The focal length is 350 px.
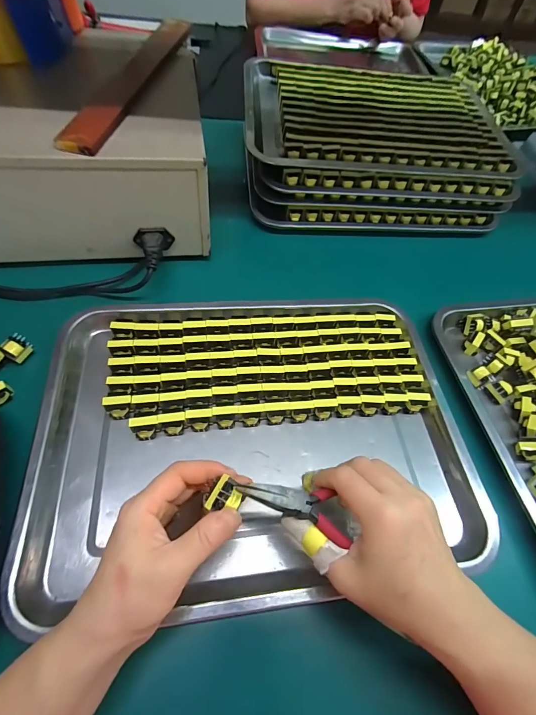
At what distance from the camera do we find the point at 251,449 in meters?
0.337

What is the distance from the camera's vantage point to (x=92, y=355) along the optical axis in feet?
1.208

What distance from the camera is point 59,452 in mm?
308

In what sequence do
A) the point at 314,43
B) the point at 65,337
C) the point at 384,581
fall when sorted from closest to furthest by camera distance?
1. the point at 384,581
2. the point at 65,337
3. the point at 314,43

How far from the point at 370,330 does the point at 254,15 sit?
93.0 cm

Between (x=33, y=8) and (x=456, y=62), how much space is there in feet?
2.952

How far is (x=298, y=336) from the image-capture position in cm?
38.4

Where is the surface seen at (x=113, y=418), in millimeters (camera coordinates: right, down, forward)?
(-148, 58, 332)

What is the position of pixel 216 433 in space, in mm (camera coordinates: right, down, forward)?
(-52, 75, 343)

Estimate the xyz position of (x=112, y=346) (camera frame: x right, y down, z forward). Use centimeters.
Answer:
(-15.8, -1.1, 35.2)

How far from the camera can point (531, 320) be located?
0.402 m

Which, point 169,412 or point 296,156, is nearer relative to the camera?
point 169,412

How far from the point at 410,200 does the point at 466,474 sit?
0.388 meters

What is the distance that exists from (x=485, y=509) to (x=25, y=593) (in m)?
0.372

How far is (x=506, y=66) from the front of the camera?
0.722m

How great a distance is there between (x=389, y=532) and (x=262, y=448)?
0.152m

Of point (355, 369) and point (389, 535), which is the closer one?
point (389, 535)

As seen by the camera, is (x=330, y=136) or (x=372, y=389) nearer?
(x=372, y=389)

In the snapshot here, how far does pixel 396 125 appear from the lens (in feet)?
1.608

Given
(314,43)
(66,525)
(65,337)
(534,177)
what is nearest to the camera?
(66,525)

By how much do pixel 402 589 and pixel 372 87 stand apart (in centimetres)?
66.6

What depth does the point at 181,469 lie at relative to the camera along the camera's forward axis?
24.2 cm

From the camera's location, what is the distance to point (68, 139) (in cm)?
31.4
